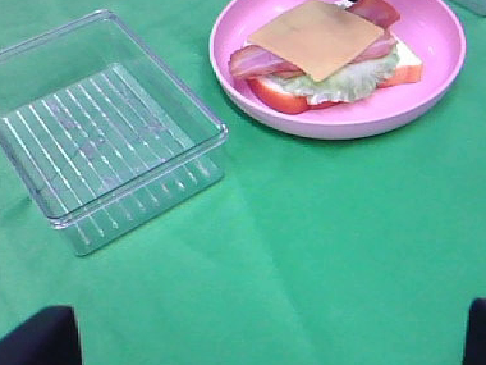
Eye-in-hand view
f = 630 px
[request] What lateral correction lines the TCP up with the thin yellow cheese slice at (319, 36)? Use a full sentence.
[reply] The side offset from the fingertips to the thin yellow cheese slice at (319, 36) works out to 46mm to the right.
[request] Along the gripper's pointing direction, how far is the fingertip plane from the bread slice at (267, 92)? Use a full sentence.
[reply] The bread slice at (267, 92) lies ahead of the gripper tips, along the gripper axis, by 393mm.
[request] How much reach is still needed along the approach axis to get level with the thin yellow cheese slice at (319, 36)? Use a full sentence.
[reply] Counting only the direction the gripper points, the thin yellow cheese slice at (319, 36) is ahead of the jaw tips by 417mm.
